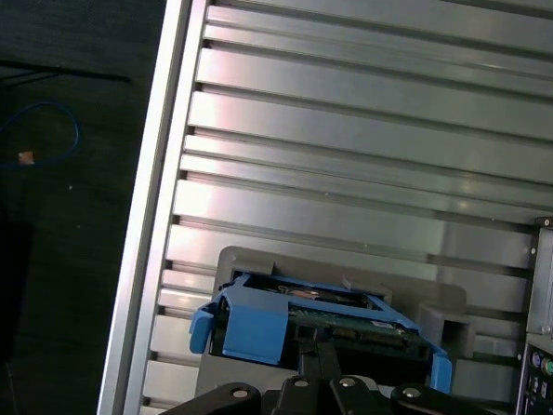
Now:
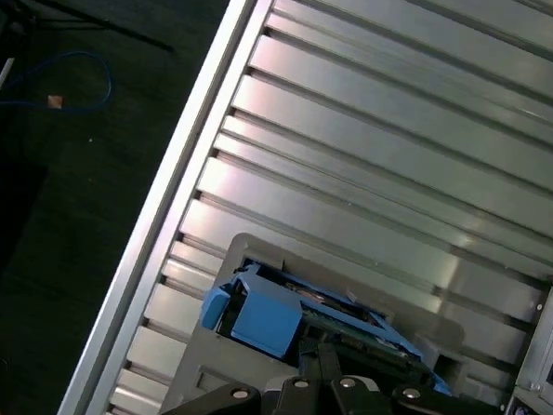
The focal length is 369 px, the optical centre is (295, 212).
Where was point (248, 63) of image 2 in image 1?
[195, 79]
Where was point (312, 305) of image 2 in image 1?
[303, 304]
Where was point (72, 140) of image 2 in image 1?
[51, 191]
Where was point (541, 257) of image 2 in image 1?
[524, 202]
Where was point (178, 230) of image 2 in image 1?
[165, 258]
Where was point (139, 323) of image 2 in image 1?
[148, 357]
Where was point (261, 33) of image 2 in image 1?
[201, 46]
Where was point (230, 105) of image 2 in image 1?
[188, 124]
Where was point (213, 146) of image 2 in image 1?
[180, 168]
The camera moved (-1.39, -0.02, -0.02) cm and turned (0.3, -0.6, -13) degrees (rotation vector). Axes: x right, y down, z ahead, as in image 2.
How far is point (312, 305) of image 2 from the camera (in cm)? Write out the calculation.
Same point in image 1: (303, 304)
Lens distortion: small
With the camera's turn undone = (303, 304) rotated by (-0.3, 0.6, 13) degrees = (286, 306)
Shift in x = 286 - 312 = -26 px
Pixels from centre = 286 - 295 = -9 px
Depth = (focal length * move right - pixels from centre * move ahead) / shift = (369 * (-1.39) - (-9) * (-0.02)) / (-26) = (-512.91 - 0.18) / (-26) = -513.09 / (-26) = 19.7 cm
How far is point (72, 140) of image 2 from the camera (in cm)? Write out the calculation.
Same point in image 1: (51, 191)
Lens distortion: small
With the camera's turn undone = (51, 191) rotated by (-0.3, 0.6, 13) degrees = (67, 140)
Shift in x = 67 - 72 = -5 px, too small to triangulate
Depth: about 112.3 cm
